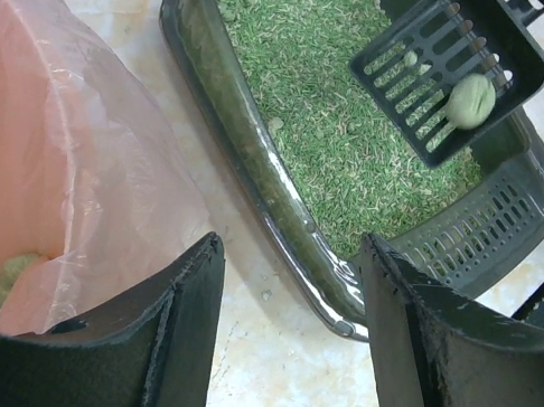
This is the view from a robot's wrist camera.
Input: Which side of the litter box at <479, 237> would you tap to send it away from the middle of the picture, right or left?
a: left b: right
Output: a
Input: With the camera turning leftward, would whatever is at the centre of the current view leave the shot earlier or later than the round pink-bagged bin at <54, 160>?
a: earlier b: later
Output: a
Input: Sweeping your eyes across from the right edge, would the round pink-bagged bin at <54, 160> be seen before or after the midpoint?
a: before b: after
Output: b
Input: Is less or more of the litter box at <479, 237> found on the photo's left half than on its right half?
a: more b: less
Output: b
